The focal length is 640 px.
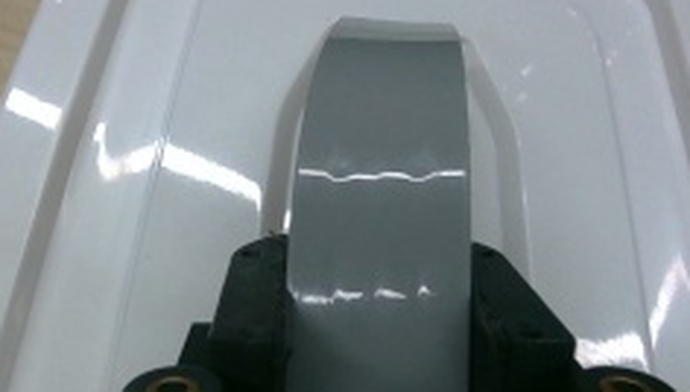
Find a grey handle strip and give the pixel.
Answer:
(378,159)

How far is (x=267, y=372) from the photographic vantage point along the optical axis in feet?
0.231

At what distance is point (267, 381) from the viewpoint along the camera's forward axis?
0.232 feet

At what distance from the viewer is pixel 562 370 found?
2.85 inches

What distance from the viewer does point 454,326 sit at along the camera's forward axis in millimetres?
82
